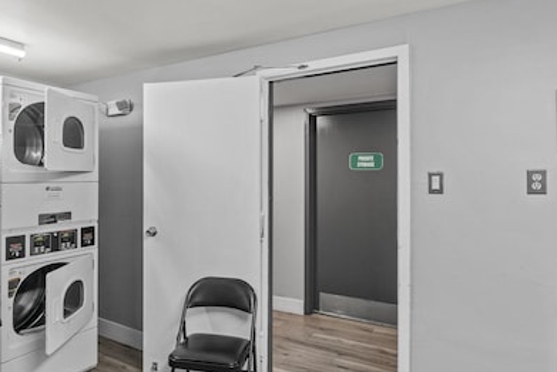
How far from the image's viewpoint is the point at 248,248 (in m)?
2.56

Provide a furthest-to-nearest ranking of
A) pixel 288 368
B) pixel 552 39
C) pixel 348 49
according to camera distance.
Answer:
pixel 288 368 > pixel 348 49 > pixel 552 39

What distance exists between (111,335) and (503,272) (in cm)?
306

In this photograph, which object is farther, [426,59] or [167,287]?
[167,287]

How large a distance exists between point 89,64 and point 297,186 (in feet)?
7.57

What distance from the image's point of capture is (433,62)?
220cm

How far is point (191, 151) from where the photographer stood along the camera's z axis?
8.55 feet

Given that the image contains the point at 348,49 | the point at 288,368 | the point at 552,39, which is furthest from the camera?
the point at 288,368

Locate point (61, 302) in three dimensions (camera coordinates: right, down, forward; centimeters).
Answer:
(-135, 72, 231)

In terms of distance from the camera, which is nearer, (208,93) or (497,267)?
(497,267)

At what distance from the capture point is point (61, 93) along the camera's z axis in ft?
7.75

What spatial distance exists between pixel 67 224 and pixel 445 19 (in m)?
2.62

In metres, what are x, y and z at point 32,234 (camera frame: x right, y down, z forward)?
(-1.56, 0.31, 2.34)

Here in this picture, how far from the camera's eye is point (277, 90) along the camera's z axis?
3.72 m

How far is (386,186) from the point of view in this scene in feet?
13.0

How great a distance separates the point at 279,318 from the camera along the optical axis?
4.08 metres

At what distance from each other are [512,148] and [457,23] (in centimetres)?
70

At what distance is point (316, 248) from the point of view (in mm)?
4292

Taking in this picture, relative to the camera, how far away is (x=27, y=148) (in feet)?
7.77

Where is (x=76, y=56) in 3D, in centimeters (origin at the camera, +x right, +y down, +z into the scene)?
(-153, -98, 279)

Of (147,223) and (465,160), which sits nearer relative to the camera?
(465,160)

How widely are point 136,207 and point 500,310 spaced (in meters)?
2.63

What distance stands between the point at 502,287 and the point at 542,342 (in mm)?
280
